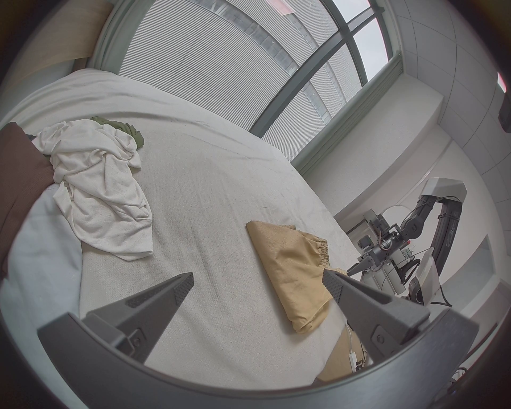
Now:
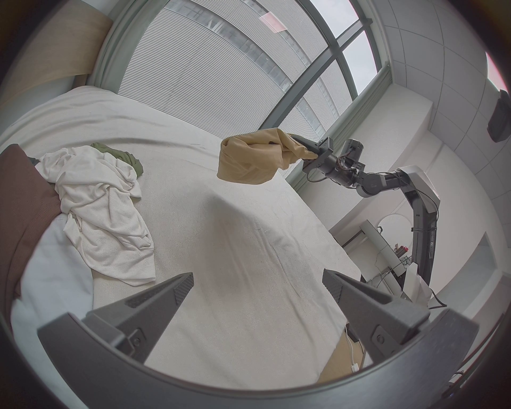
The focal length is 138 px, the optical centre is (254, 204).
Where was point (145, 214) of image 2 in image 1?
[144, 185]
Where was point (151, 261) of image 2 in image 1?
[148, 233]
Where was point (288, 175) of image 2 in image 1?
[293, 159]
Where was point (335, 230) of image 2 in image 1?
[340, 216]
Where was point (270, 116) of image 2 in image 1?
[274, 100]
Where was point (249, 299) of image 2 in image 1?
[256, 278]
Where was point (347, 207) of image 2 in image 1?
[351, 195]
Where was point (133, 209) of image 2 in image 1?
[131, 177]
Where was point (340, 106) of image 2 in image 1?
[348, 93]
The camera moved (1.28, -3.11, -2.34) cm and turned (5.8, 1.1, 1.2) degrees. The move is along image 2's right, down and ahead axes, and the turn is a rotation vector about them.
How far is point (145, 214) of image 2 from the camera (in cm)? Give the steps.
Match in image 1: (144, 185)
Lens distortion: too large to triangulate
Depth ≈ 24.1 cm
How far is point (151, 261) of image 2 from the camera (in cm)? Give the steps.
Match in image 1: (148, 233)
Lens distortion: too large to triangulate
Depth ≈ 18.9 cm
